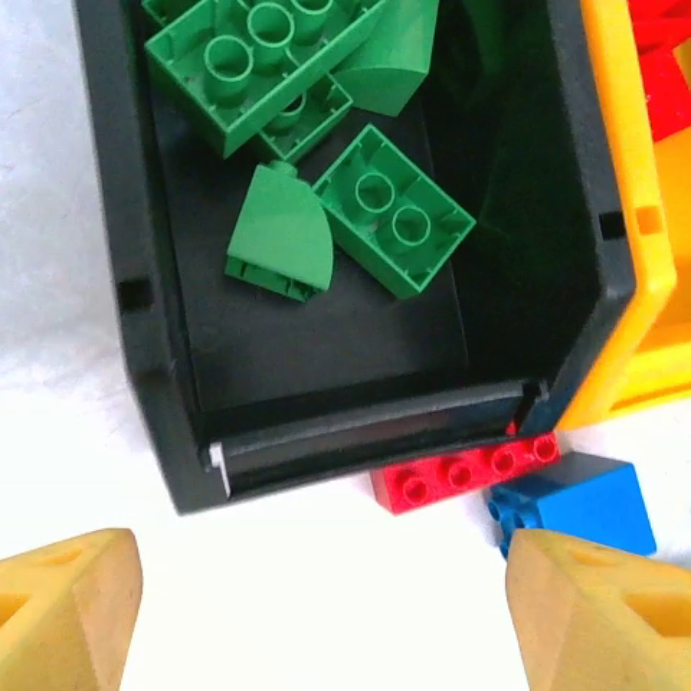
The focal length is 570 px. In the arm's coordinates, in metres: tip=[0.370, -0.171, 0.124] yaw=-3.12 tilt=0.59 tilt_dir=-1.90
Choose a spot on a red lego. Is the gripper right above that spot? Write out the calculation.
Red lego: pixel (465, 472)
Going straight down, the gripper lands at: (268, 495)
Offset right in the picture ~ 0.067 m
Offset up in the picture ~ 0.003 m
Picture right, in the arm's axes = (cos(yaw), sin(yaw)) = (cos(-3.12), sin(-3.12)) = (-1.000, -0.022)
Picture up, in the arm's axes = (-sin(yaw), cos(yaw)) = (0.022, -1.000)
Move = offset right * picture right + offset up * picture up = 0.067 * (-1.000, -0.022) + 0.003 * (0.022, -1.000) = (-0.067, -0.004) m
Target = tip + move = (0.370, -0.171) + (-0.067, -0.004) = (0.303, -0.175) m
Distance to move = sqrt((-0.067)**2 + (-0.004)**2) = 0.067 m
Lined up (within 0.02 m)? 0.067 >= 0.02, so no
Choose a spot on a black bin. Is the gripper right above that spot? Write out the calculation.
Black bin: pixel (143, 288)
Going straight down, the gripper lands at: (268, 495)
Offset right in the picture ~ -0.032 m
Offset up in the picture ~ 0.050 m
Picture right, in the arm's axes = (cos(yaw), sin(yaw)) = (cos(-3.12), sin(-3.12)) = (-1.000, -0.022)
Picture up, in the arm's axes = (-sin(yaw), cos(yaw)) = (0.022, -1.000)
Move = offset right * picture right + offset up * picture up = -0.032 * (-1.000, -0.022) + 0.050 * (0.022, -1.000) = (0.033, -0.049) m
Target = tip + move = (0.370, -0.171) + (0.033, -0.049) = (0.403, -0.220) m
Distance to move = sqrt(0.033**2 + (-0.049)**2) = 0.059 m
Lined up (within 0.02 m)? 0.059 >= 0.02, so no
